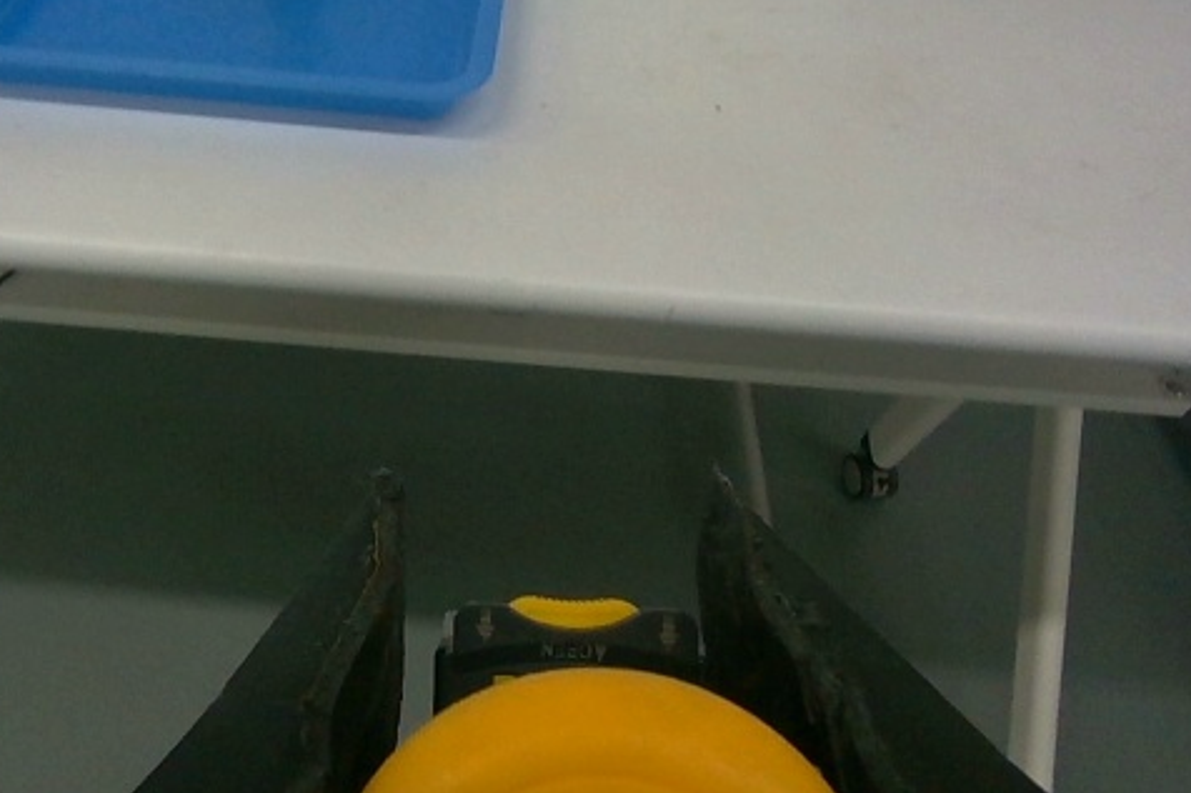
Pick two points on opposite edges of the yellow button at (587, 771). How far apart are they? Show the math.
Actual size ≈ 3.1 cm
Edges: (379, 771), (819, 771)
Size in the image = 819 - 379 = 440 px
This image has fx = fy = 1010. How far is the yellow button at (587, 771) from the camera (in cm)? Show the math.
Depth = focal length * actual size / size in the image = 1010 * 3.1 / 440 = 7.1 cm
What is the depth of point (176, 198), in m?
0.504
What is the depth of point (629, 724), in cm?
6.9
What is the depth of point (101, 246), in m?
0.480
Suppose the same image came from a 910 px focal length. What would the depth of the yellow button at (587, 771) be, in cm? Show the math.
Depth = focal length * actual size / size in the image = 910 * 3.1 / 440 = 6.4 cm
